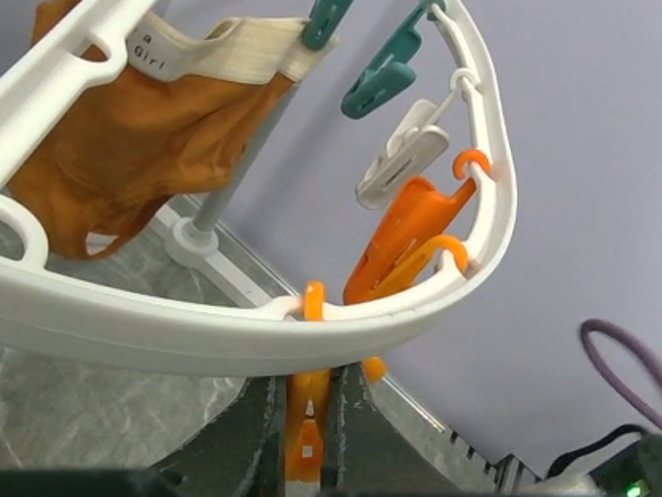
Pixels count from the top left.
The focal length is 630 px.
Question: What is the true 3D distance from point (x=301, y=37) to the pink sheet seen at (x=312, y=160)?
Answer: pink sheet not visible

Question: How far does the camera sit from point (x=315, y=383)?
Answer: roughly 0.12 metres

Question: Is point (x=319, y=370) in excess of 0.08 metres from the lens?
Answer: yes

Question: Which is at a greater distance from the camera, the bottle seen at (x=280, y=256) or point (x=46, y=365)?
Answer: no bottle visible

Question: Pick the farther one: point (x=327, y=82) or the brown-orange garment seen at (x=140, y=142).
Answer: point (x=327, y=82)

